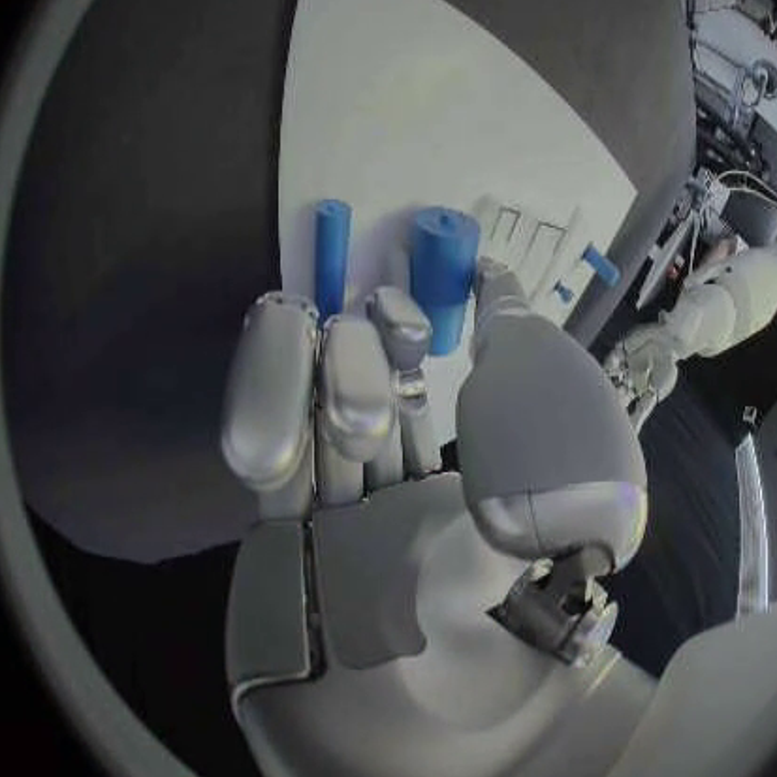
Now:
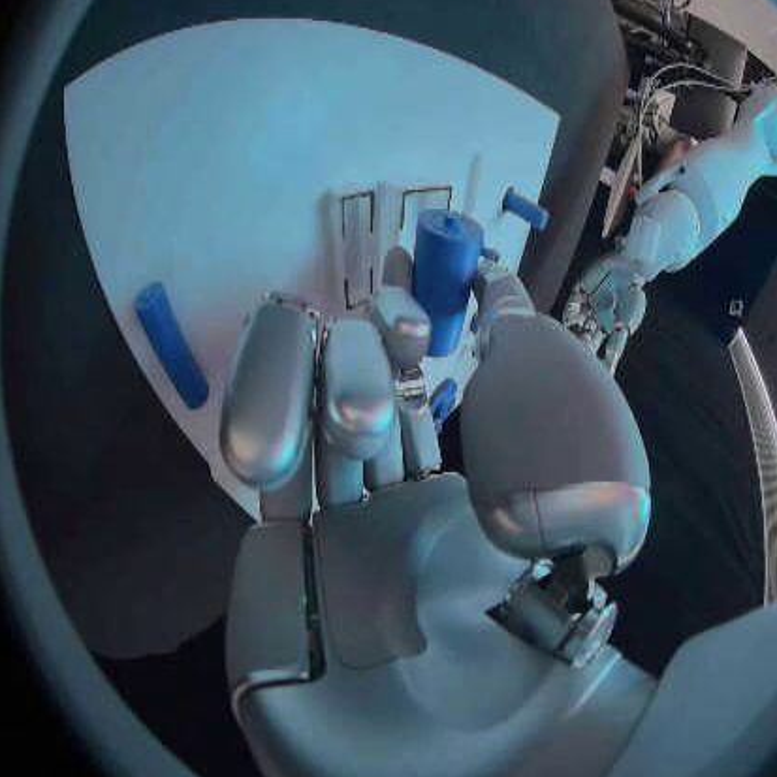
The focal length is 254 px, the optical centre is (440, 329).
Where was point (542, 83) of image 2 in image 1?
[632, 161]
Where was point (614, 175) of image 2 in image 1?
[659, 251]
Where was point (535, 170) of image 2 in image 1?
[609, 232]
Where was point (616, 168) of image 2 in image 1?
[662, 245]
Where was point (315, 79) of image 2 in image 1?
[505, 103]
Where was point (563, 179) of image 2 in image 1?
[624, 245]
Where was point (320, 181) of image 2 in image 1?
[483, 185]
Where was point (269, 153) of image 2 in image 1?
[460, 143]
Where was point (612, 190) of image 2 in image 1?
[654, 265]
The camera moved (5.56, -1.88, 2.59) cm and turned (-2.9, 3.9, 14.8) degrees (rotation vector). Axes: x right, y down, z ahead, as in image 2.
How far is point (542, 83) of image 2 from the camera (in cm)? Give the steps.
Match in image 1: (632, 161)
Lens distortion: too large to triangulate
Depth ≈ 19.4 cm
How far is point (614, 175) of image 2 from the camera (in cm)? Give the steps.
Match in image 1: (659, 251)
Lens distortion: too large to triangulate
Depth ≈ 118.6 cm
